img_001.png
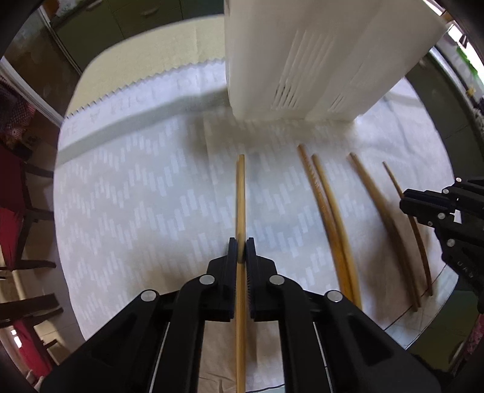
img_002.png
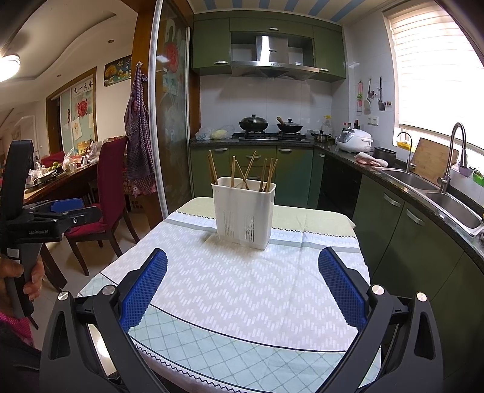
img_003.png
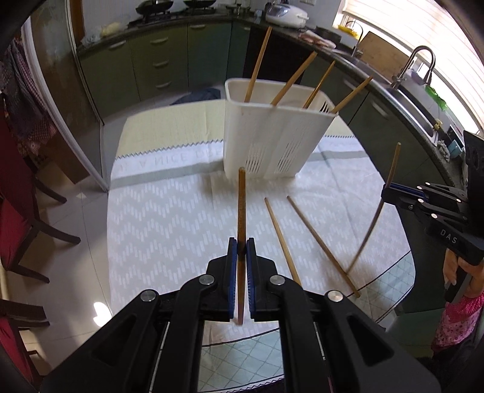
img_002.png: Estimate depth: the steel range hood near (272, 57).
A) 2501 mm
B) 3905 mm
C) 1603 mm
C) 1603 mm
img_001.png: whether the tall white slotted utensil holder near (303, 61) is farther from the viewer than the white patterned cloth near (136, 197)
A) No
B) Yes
A) No
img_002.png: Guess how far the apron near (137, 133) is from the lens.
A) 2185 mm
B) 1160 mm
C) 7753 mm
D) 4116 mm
B) 1160 mm
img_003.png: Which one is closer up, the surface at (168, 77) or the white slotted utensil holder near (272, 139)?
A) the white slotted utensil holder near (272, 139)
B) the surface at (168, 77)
A) the white slotted utensil holder near (272, 139)
